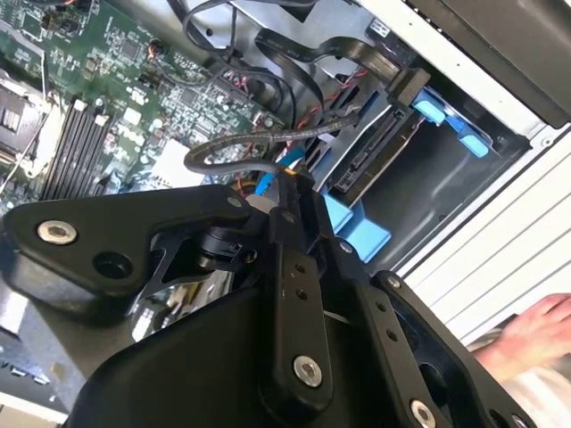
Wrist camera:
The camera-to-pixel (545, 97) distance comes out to 6.3 inches.
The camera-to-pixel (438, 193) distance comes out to 9.0 inches.
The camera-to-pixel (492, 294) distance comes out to 17.2 inches.
